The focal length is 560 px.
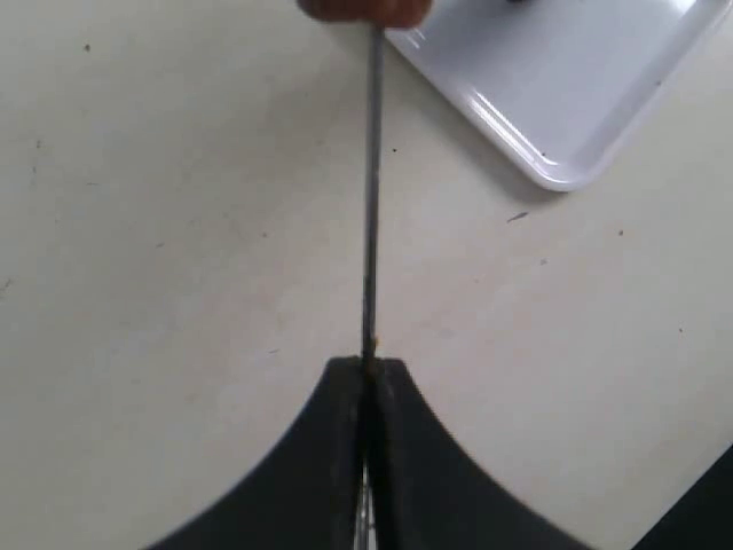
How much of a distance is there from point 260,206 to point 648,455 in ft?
0.949

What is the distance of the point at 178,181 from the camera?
0.293 meters

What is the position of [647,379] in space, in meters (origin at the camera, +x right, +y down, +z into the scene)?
(0.180, 0.082, 0.360)

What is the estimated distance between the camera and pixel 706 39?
34.9 cm

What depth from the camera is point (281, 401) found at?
1.019 ft

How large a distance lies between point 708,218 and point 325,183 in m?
0.246

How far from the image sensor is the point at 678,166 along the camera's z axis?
1.165 feet

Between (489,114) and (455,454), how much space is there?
0.270m

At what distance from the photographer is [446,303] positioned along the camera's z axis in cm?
32.8

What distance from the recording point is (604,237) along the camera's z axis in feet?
1.139

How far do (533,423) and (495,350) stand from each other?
0.052 meters

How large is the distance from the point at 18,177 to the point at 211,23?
0.399 ft

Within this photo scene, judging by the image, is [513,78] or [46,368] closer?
[46,368]

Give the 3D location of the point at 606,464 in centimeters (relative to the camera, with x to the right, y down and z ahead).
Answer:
(15.2, 13.5, 35.7)

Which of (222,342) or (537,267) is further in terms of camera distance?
(537,267)

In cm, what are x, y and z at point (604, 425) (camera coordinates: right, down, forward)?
(15.0, 11.0, 35.5)

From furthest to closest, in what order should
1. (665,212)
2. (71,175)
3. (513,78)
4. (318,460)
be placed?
(665,212) > (513,78) > (71,175) > (318,460)

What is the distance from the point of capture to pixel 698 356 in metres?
0.367

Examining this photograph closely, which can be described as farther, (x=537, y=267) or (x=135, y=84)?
(x=537, y=267)

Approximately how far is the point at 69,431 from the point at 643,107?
0.369 metres

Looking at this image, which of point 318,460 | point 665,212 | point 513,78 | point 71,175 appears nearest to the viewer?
point 318,460

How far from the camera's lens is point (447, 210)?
1.065 ft

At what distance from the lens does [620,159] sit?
34.5 centimetres
